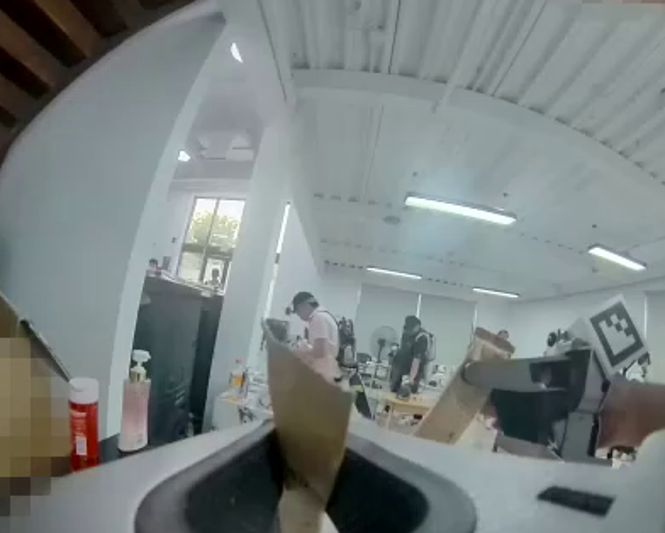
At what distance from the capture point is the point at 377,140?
2315mm

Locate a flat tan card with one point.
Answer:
(302, 430)

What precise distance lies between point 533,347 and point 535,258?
242.9 centimetres

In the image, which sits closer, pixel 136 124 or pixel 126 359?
pixel 126 359

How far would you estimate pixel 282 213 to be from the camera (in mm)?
1851

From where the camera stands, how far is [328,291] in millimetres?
5467

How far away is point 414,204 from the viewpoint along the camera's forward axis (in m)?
2.682

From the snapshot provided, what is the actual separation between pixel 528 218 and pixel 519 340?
3.705 m

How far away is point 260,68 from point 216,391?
2.061 meters

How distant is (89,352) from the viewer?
2.156 ft

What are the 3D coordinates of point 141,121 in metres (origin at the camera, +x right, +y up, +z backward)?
(-0.795, 0.661, -0.868)

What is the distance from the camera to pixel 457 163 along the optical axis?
2.414 meters

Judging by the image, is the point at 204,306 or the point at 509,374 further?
the point at 204,306

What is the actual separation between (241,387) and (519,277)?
6.016 meters

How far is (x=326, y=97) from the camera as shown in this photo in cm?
164.9

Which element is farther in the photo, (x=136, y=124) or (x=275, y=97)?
(x=275, y=97)

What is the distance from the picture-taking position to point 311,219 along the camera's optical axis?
4114 millimetres

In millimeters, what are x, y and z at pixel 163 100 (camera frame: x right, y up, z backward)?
(-702, 750, -889)
